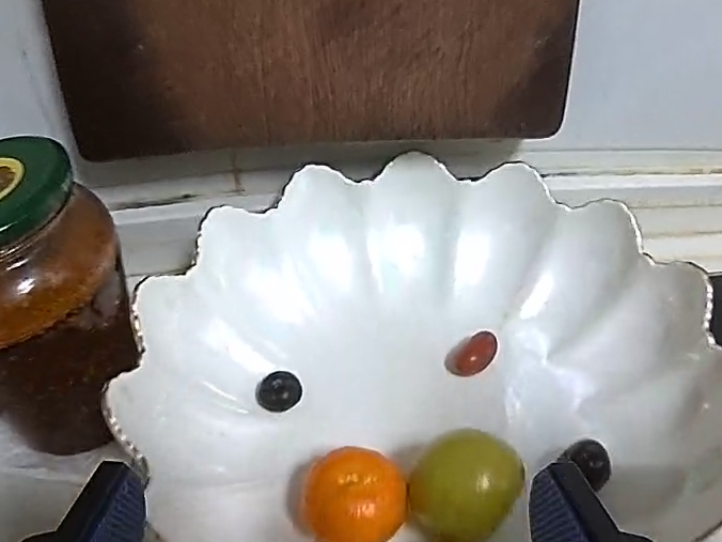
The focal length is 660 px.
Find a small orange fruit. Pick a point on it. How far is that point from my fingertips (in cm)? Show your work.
Where the fingertips would meet: pixel (332, 469), depth ≈ 13.1 cm
Small orange fruit: pixel (352, 492), depth ≈ 25.4 cm
Ahead = object depth - fingertip depth = 25.4 - 13.1 = 12.3 cm
Right of the fingertips ≈ 0.8 cm
Down from the fingertips ≈ 4.2 cm
Distance = √(ahead² + right² + down²) = √(12.3² + 0.8² + 4.2²) = 13.0 cm
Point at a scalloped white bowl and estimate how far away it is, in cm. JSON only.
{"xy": [352, 284], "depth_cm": 37.2}
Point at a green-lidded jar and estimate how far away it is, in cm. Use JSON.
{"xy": [14, 251], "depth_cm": 23.8}
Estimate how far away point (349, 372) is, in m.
0.345
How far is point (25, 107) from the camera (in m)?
0.345
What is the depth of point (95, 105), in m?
0.318
